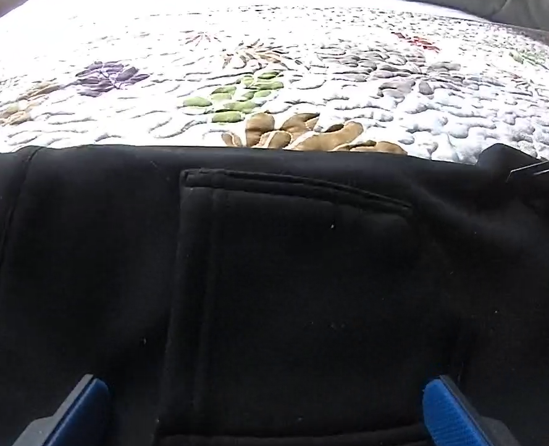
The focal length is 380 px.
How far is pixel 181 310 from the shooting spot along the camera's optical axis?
10.3cm

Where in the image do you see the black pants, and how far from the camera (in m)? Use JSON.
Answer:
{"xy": [295, 318], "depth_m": 0.106}

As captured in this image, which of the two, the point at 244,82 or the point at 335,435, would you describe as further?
the point at 244,82

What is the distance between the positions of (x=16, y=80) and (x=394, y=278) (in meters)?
0.41

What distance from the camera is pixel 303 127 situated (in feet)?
0.79

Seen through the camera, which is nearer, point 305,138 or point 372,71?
point 305,138

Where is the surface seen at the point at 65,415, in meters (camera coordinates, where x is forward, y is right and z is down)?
(0.076, -0.053, 0.047)

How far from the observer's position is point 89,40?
1.372 ft

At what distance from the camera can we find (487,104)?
30.2 centimetres

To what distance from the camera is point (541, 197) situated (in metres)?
0.18

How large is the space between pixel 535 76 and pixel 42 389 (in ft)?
2.04

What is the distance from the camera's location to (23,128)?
0.23 meters

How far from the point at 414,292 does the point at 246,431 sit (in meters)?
0.07

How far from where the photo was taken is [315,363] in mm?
99

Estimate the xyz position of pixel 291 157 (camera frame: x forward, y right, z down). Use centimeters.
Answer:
(15.0, 0.7, -2.6)

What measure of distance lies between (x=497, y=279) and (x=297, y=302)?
0.293ft

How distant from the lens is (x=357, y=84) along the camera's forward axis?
299 mm

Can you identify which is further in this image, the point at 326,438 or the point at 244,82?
the point at 244,82
